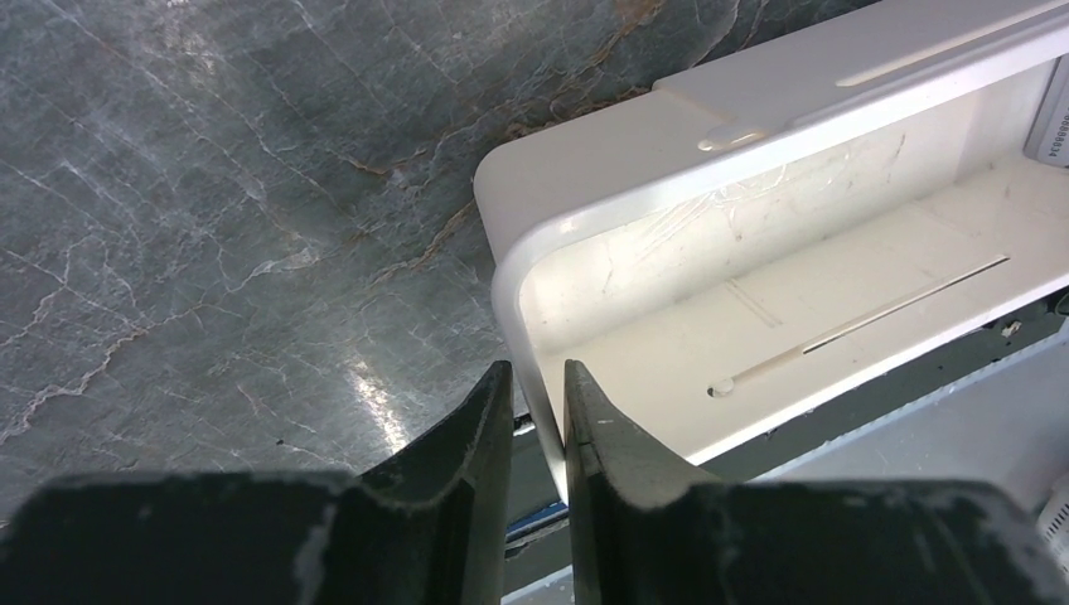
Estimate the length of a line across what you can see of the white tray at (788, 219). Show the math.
Real size ≈ 10.6 cm
Opposite edges: (744, 50), (861, 382)
Size in the image = √((861 - 744)² + (382 - 50)²) = 352 px
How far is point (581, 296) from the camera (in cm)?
18.3
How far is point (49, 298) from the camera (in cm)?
13.2
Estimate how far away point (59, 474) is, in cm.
15.8
